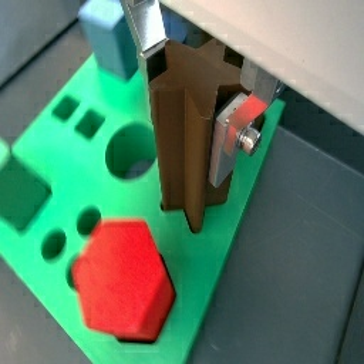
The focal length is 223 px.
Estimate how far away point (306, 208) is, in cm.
23.4
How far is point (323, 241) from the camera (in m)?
0.22
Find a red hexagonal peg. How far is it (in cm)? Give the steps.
Pixel: (121, 279)
Endpoints: (79, 293), (167, 270)
Size in pixels = √((167 - 79)² + (293 - 270)²) = 91 px
Actual size ≈ 4.9 cm
Distance from the camera = focal length · actual size / size in pixels = 223 · 4.9 / 91 = 12.0 cm
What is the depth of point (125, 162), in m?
0.27
